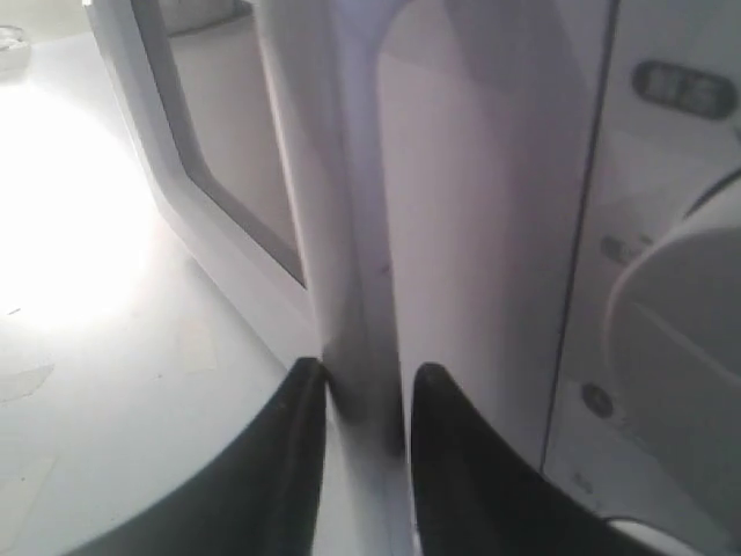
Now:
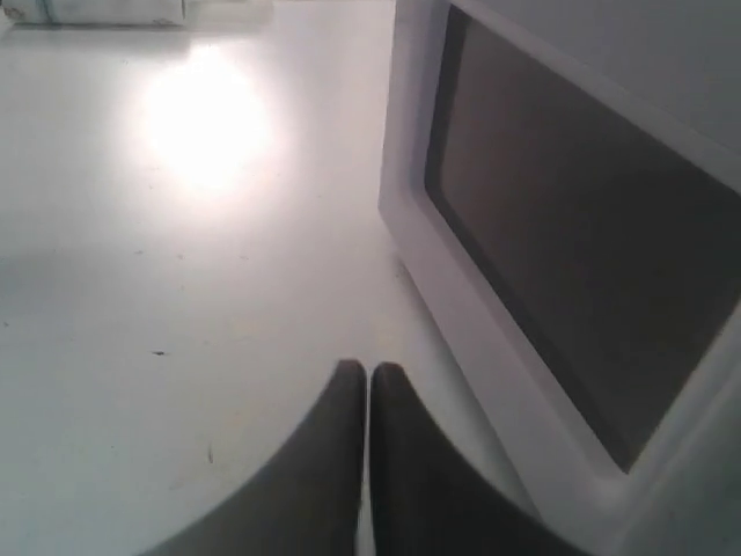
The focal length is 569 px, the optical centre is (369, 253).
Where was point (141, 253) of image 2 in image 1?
out of view
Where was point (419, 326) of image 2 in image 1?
[227, 318]
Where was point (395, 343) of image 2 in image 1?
[202, 343]
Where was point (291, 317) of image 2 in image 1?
[79, 353]
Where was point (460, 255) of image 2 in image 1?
[233, 228]
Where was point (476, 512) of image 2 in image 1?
on the gripper
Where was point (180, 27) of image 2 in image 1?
out of view
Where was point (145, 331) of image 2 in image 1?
out of view
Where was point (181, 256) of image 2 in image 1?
out of view
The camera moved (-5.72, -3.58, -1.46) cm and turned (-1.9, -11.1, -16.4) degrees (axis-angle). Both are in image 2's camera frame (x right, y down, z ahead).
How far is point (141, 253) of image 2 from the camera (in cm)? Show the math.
In image 1: out of view, so can't triangulate
Depth by eye: about 41.6 cm
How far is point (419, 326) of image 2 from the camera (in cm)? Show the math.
In image 1: (227, 318)
Lens distortion: small
Without the rotation = (227, 318) rotated by (1.9, 11.1, 16.4) degrees = (329, 272)
Disparity in x = 329 - 419 = -90 px
Pixels from centre = 329 - 369 = -40 px
Depth = (focal length * move right - pixels from centre * move ahead) / disparity = (569 * (-5.72) - (-40) * (-1.46)) / (-90) = (-3254.68 - 58.4) / (-90) = -3313.08 / (-90) = 36.8 cm
